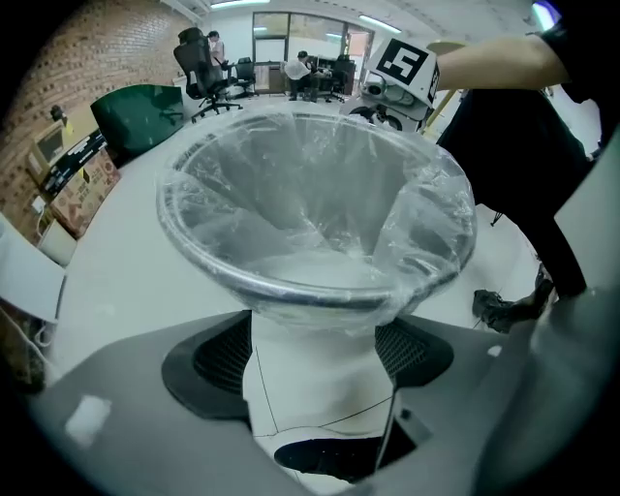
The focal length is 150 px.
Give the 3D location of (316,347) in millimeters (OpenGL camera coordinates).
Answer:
(7, -216, -266)

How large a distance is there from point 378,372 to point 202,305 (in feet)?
1.397

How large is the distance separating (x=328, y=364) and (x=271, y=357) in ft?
0.387

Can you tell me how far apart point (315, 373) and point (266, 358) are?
103 millimetres

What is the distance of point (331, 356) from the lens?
0.259m

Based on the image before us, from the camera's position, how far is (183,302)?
0.276 metres

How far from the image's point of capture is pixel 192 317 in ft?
0.863

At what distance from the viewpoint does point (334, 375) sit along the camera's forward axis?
240 mm

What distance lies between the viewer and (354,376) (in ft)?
0.788

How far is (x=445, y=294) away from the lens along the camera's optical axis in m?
0.348

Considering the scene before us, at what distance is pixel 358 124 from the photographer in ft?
0.551

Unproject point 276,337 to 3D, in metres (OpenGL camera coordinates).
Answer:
(-0.075, -0.197, -0.270)

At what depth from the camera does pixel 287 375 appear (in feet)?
0.762

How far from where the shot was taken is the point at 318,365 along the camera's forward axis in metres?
0.247

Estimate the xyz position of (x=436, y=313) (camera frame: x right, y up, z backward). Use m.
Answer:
(0.349, -0.199, -0.318)
